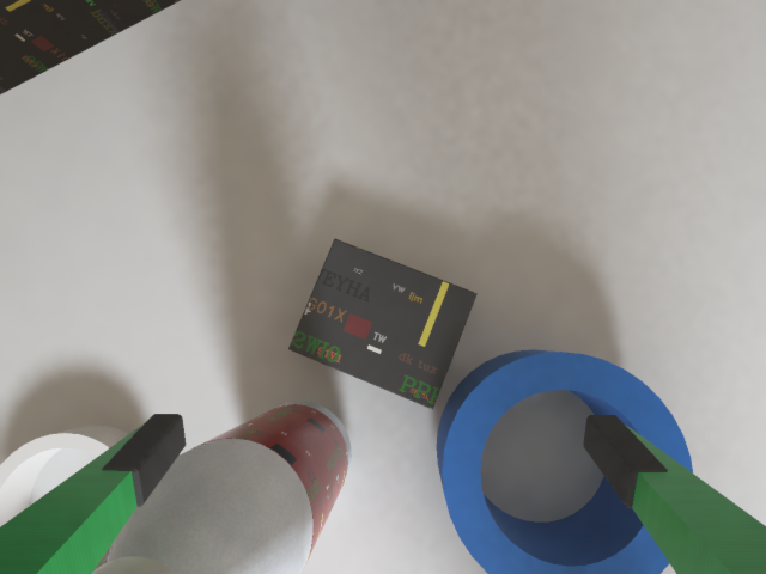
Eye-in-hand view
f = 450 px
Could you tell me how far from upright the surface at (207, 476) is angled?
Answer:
~27 deg.
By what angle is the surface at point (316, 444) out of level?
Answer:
~90 deg.
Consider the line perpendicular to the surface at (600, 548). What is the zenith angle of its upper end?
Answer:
~90 deg.
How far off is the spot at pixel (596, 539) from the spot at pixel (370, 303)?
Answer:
~15.7 cm.
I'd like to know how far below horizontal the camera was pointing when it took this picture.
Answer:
~82 deg.
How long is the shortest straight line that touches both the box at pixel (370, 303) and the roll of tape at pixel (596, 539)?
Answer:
~0.8 cm.
